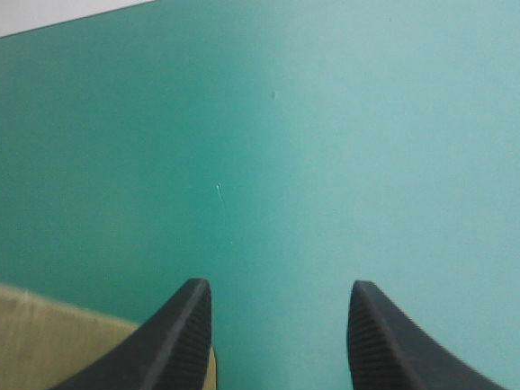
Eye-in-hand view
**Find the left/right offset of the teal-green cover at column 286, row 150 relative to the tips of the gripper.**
Right: 0.7 centimeters.

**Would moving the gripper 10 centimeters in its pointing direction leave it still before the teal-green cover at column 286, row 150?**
Yes.

